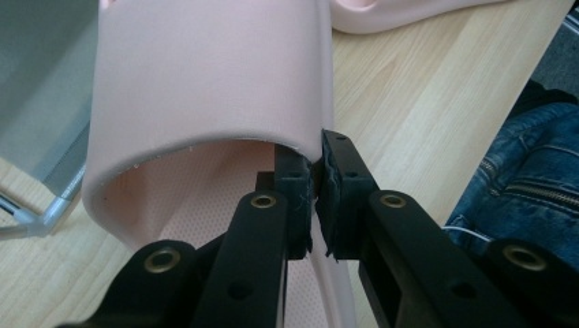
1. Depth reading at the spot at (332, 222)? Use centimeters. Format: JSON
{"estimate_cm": 8.9}
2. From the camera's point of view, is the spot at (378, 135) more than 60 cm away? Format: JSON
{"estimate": false}
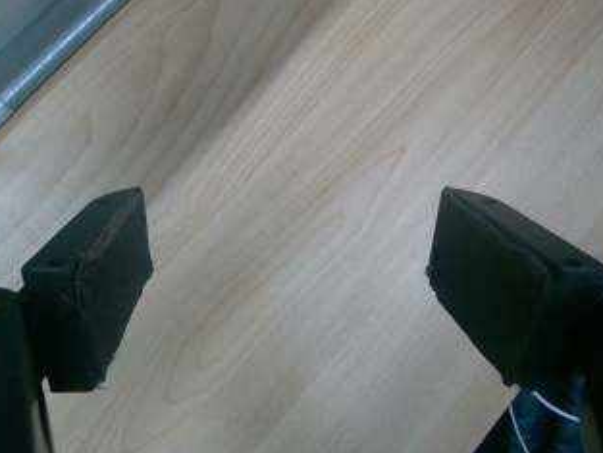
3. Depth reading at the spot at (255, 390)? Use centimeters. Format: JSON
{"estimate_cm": 20.0}
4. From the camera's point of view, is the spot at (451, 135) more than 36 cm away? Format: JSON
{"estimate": false}
